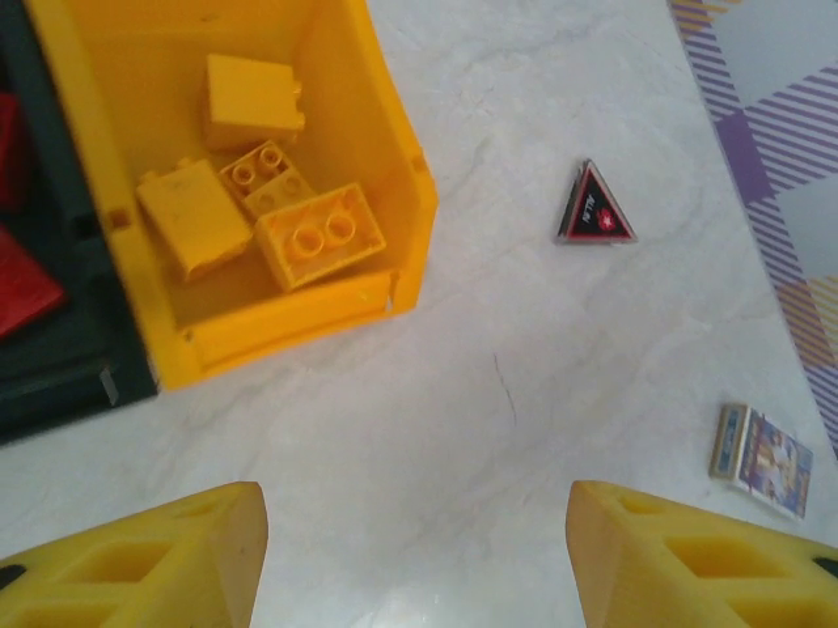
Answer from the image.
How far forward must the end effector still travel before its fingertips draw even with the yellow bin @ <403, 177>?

around 15.1 centimeters

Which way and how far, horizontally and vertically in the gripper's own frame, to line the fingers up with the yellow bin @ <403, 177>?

0.4 centimeters to the left, then 3.0 centimeters up

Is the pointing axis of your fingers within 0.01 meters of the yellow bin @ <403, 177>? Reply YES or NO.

NO

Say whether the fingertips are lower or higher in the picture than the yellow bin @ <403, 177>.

lower

